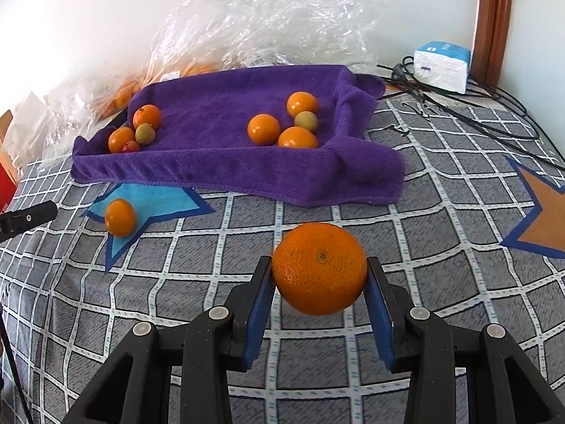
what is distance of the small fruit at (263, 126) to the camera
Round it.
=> 24cm.
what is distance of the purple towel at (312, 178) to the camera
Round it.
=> 19cm.
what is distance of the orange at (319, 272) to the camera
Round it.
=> 10cm.
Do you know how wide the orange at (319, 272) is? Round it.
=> 4cm.
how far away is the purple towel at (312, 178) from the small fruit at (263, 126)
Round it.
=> 9cm.
